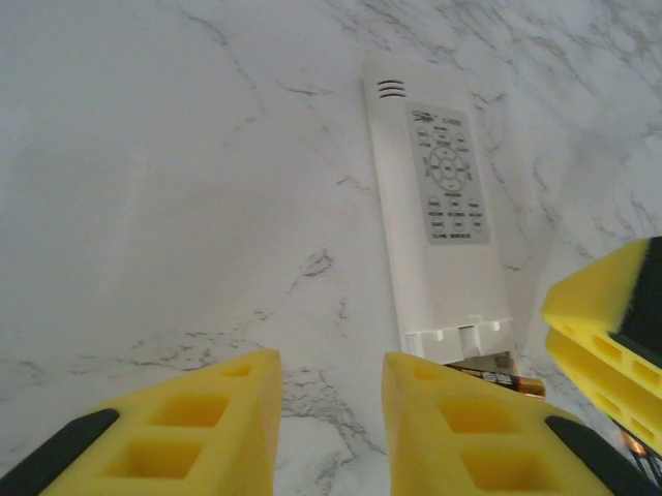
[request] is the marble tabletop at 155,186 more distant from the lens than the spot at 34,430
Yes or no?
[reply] yes
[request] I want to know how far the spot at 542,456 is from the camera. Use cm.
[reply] 5.5
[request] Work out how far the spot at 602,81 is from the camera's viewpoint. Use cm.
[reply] 29.3
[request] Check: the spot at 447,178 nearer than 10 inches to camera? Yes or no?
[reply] yes
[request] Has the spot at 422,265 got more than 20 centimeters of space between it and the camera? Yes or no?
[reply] no
